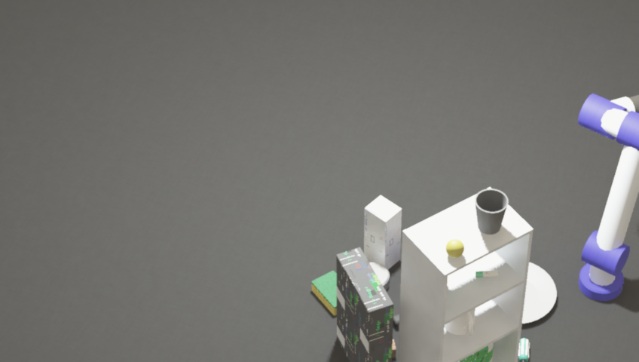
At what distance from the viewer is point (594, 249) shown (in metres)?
4.026

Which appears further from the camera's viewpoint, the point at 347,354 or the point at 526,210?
the point at 526,210

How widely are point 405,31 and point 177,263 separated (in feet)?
3.507

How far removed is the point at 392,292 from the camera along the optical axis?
4127mm

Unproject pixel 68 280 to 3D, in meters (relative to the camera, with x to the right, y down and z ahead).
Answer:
(-0.622, 0.245, 4.167)

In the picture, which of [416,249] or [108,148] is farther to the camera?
[108,148]

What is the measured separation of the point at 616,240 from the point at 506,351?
0.376 m

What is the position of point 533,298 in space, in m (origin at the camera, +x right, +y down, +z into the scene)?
(0.523, 0.286, 4.106)

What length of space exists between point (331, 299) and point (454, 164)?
59.3 centimetres

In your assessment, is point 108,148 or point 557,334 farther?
point 108,148

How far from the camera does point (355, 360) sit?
3930mm

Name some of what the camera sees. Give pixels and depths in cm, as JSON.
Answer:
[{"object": "ball", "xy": [454, 248], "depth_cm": 352.2}, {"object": "cup", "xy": [490, 210], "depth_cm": 361.4}]

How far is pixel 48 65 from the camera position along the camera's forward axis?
4.732 m

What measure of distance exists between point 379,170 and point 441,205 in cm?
20.3

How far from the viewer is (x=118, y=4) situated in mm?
4916

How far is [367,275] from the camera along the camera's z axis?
377.3 cm

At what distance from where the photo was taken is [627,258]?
4068 mm

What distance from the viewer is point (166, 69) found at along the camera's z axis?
471.6 cm
